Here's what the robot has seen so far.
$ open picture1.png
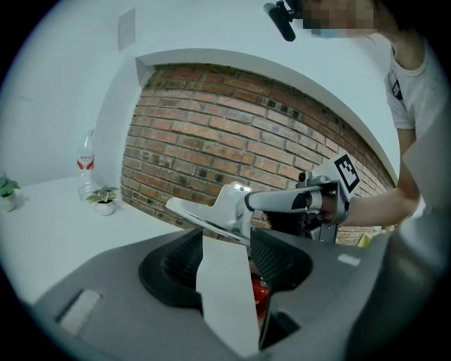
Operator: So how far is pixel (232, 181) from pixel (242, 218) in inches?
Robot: 13.1
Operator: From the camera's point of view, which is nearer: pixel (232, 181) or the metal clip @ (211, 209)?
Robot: metal clip @ (211, 209)
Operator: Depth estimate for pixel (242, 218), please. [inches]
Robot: 5.6
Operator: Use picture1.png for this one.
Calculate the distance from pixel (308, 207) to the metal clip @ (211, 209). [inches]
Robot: 5.3
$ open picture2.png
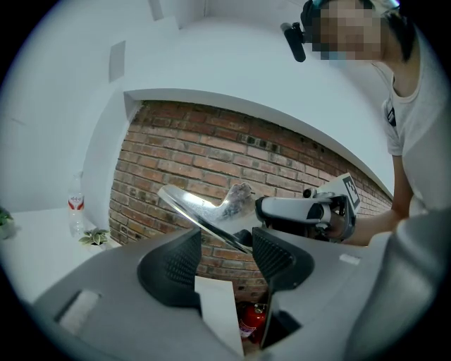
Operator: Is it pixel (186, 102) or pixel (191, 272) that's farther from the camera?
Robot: pixel (186, 102)
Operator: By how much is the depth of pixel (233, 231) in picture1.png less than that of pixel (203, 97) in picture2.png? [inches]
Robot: 10.7
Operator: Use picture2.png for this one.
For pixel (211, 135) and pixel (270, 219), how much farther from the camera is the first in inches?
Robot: 15.0
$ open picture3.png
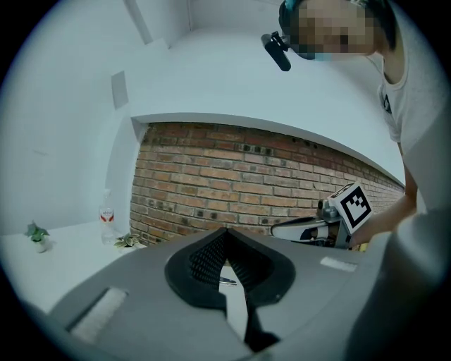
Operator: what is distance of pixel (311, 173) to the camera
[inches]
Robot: 23.5
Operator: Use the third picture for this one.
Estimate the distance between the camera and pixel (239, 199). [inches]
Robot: 22.6
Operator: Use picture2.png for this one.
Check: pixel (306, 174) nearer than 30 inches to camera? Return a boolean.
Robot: True
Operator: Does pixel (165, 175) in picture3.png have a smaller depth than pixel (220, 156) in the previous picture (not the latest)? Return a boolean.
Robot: False
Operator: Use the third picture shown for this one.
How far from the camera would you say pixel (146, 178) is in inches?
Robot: 22.7
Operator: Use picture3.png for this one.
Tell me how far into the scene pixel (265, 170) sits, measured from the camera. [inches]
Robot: 23.4
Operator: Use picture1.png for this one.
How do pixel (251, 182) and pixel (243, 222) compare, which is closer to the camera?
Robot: pixel (243, 222)
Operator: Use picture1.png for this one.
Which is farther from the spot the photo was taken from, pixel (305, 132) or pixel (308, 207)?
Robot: pixel (305, 132)
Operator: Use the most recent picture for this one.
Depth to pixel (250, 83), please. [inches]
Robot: 19.5
